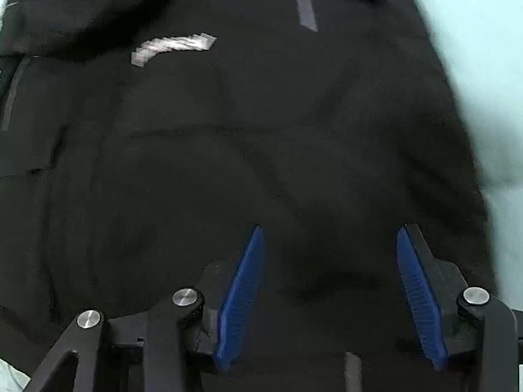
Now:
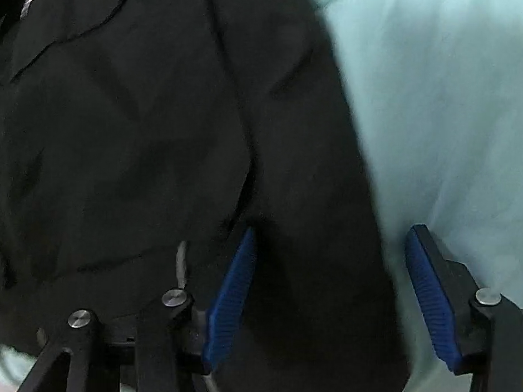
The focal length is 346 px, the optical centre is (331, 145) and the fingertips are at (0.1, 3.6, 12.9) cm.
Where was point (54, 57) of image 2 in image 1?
[207, 140]
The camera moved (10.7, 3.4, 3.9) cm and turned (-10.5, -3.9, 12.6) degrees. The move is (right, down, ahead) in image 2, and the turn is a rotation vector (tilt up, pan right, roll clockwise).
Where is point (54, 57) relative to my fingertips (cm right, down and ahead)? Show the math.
Match in image 1: (207, 140)
Lens distortion: too large to triangulate
Depth by eye ≈ 14.8 cm
Right of the camera ≈ -16.0 cm
Down from the camera ≈ -5.1 cm
From the fingertips = (right, down, depth) - fingertips = (-16.0, -5.1, 14.8) - (0.1, 3.6, 12.9) = (-16.1, -8.7, 1.9) cm
Between the fingers? no
